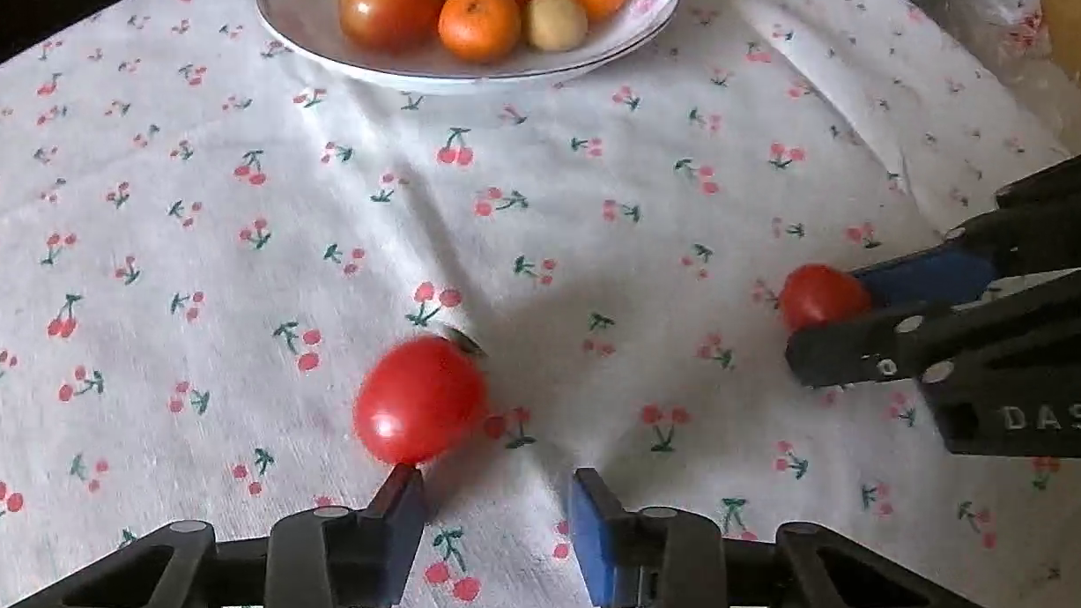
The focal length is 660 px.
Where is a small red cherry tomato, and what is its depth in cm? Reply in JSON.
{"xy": [422, 398], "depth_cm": 16.0}
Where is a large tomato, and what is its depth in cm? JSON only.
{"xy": [388, 1], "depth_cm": 22.9}
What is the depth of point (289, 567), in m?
0.084
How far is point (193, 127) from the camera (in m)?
0.243
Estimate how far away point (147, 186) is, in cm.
22.6
